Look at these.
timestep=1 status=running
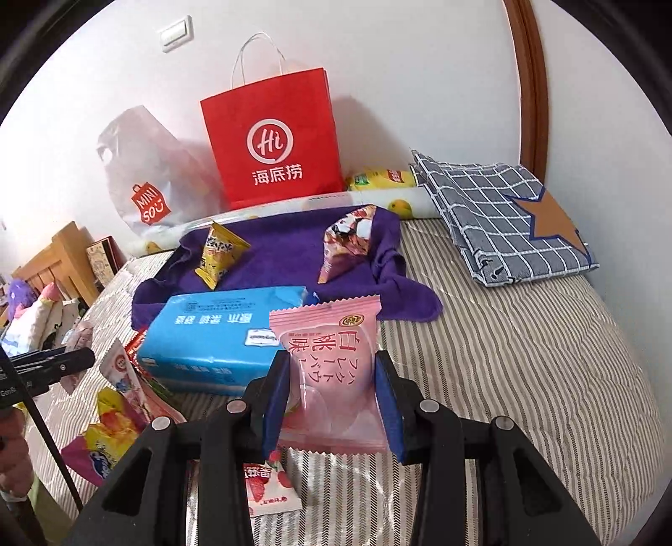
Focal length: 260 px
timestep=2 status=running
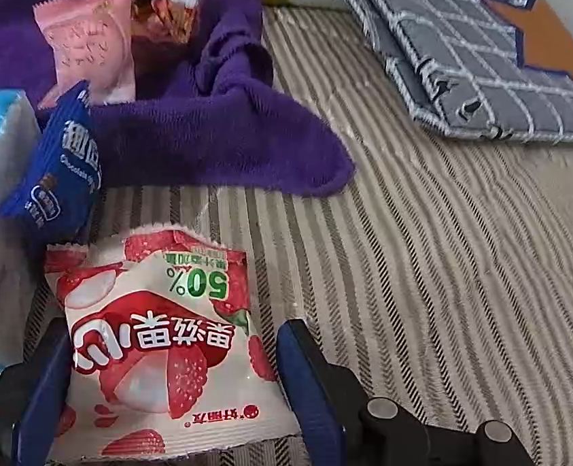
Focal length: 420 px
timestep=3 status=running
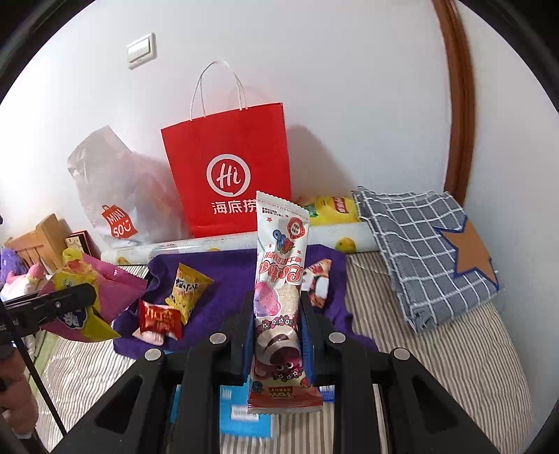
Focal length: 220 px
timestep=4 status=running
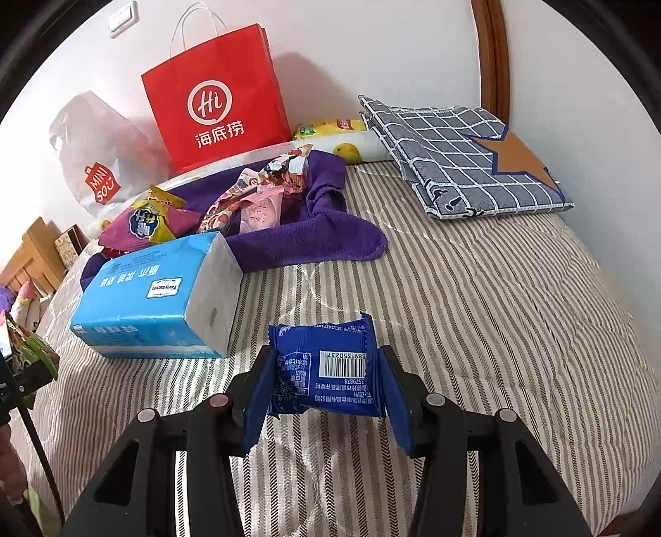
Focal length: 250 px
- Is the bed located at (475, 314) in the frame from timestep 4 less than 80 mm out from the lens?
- No.
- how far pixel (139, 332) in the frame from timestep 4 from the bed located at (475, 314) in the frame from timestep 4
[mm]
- Around 238 mm.
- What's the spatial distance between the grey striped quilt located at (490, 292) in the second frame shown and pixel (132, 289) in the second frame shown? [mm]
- Close to 143 mm.
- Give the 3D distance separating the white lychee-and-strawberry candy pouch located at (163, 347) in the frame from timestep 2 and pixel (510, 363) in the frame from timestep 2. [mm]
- They're about 131 mm apart.
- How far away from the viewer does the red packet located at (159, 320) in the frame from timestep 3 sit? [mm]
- 262 mm.
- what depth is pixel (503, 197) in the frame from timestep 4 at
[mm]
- Around 221 mm.
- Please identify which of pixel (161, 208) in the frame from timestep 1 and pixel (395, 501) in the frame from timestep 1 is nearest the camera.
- I'd say pixel (395, 501) in the frame from timestep 1.
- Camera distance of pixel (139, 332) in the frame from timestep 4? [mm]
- About 138 mm.
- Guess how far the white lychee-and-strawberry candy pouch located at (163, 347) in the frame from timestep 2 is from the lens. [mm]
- I'd say 97 mm.
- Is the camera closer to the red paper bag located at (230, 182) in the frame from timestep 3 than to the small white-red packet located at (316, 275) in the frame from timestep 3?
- No.
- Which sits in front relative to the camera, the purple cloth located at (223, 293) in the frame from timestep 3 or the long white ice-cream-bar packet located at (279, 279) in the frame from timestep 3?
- That's the long white ice-cream-bar packet.
